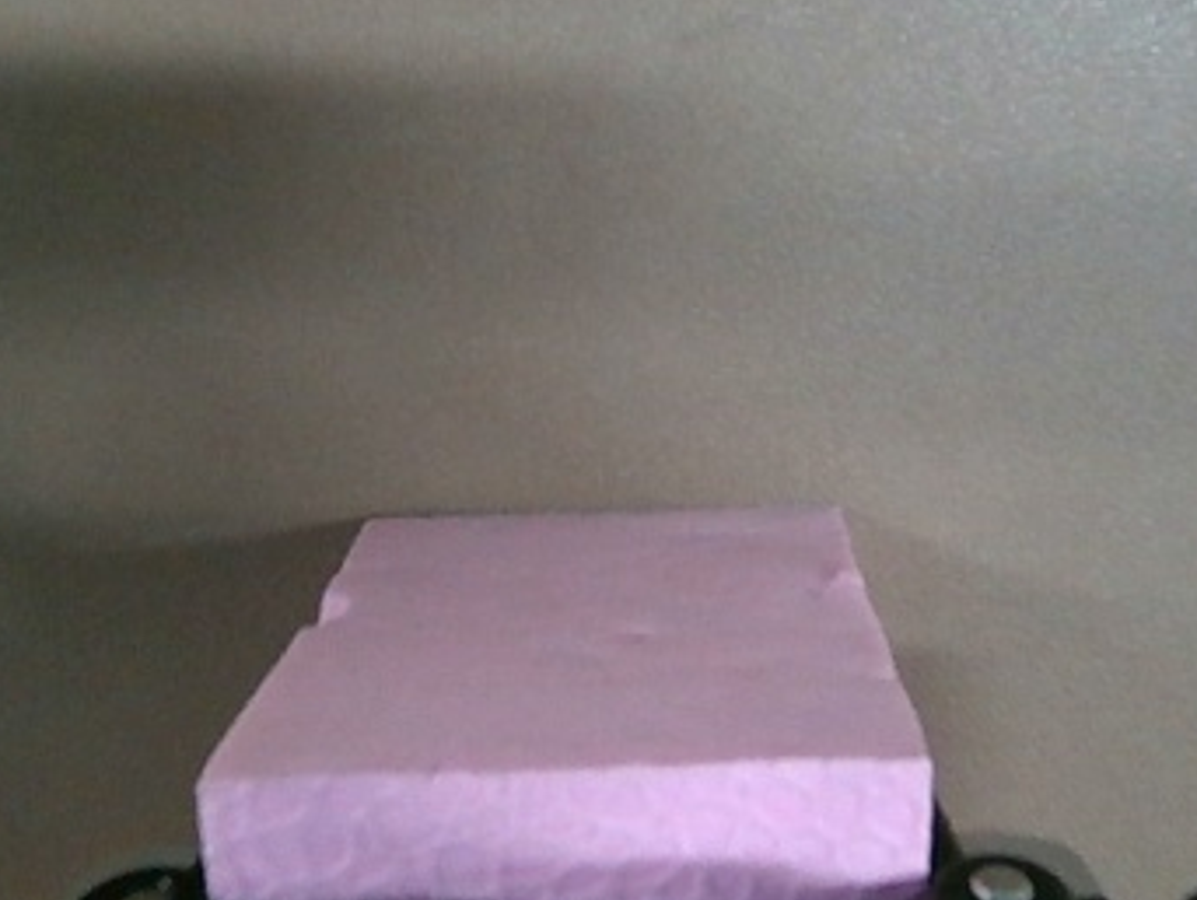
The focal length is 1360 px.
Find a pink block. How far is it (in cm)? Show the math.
Position in the image: (568, 814)
Edge pixels: (200, 816), (928, 796)
Apparent size = √((928 - 200)² + (816 - 796)²) = 728 px
Actual size ≈ 5.7 cm
Depth = focal length × actual size / apparent size = 1360 × 5.7 / 728 = 10.6 cm
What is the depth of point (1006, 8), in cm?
15.8
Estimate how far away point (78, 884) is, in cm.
17.5
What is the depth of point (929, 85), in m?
0.160
